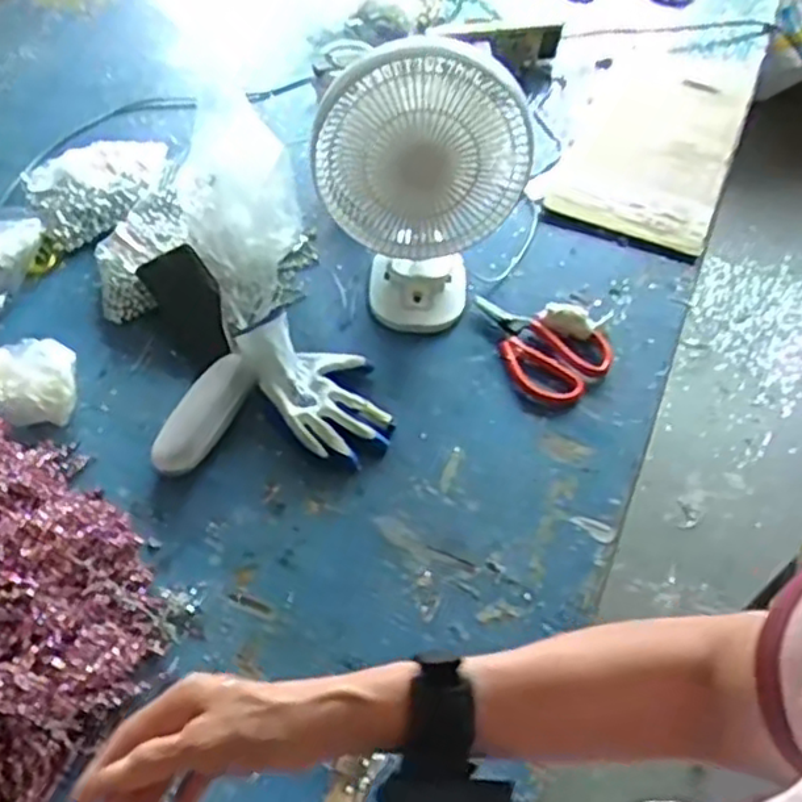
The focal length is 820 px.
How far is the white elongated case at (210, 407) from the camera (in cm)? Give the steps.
Edge pixels: (243, 357), (159, 473)
Real span ≈ 15.8 cm
Span in the image = sqrt((243 - 159)^2 + (473 - 357)^2) = 143 px
Distance from the camera = focal length * real span / span in the image = 820 * 15.8 / 143 = 90.6 cm
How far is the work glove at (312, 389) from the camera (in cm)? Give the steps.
Edge pixels: (265, 322), (355, 460)
Real span ≈ 18.4 cm
Span in the image = sqrt((355 - 265)^2 + (460 - 322)^2) = 165 px
Distance from the camera = focal length * real span / span in the image = 820 * 18.4 / 165 = 91.4 cm
